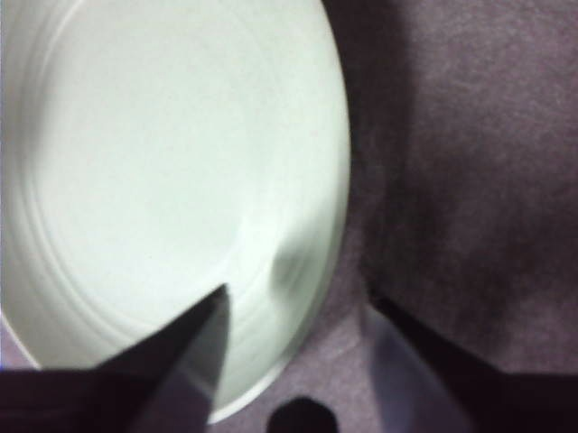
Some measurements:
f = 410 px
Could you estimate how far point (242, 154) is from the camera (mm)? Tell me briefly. The z-distance from the camera to point (242, 154) is 143 millimetres.
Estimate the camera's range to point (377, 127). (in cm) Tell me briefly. Seen from the camera, point (377, 127) lies at a depth of 12.6 centimetres.
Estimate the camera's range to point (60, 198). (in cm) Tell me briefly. From the lens, point (60, 198) is about 19.3 centimetres away.
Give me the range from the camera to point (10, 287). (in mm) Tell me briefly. From where the picture was taken, point (10, 287) is about 196 millimetres away.
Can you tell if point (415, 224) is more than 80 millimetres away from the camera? yes
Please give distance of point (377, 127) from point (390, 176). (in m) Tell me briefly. As the crow flies, point (377, 127) to point (390, 176) is 0.016 metres.
